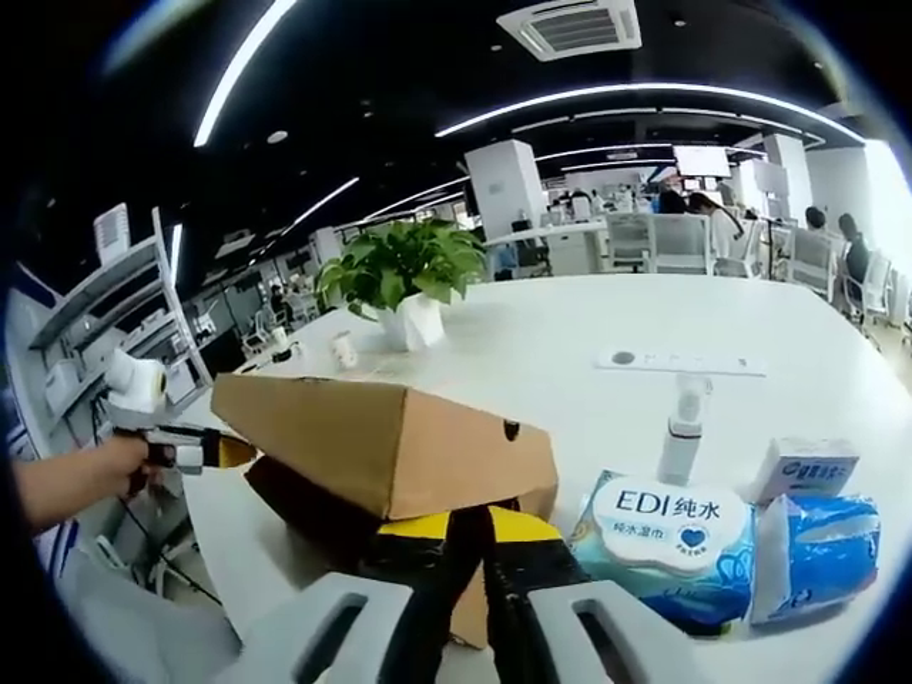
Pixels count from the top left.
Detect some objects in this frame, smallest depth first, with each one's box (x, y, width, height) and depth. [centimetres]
- clear spray bottle: [657, 373, 54, 113]; 17.5 cm
- green potted plant: [318, 219, 166, 132]; 54.9 cm
- white paper cup: [332, 331, 26, 38]; 69.4 cm
- white paper cup: [271, 326, 17, 25]; 131.9 cm
- white office chair: [648, 215, 66, 60]; 154.8 cm
- white office chair: [607, 214, 47, 57]; 248.3 cm
- white office chair: [242, 309, 27, 50]; 418.1 cm
- white office chair: [571, 197, 20, 25]; 454.7 cm

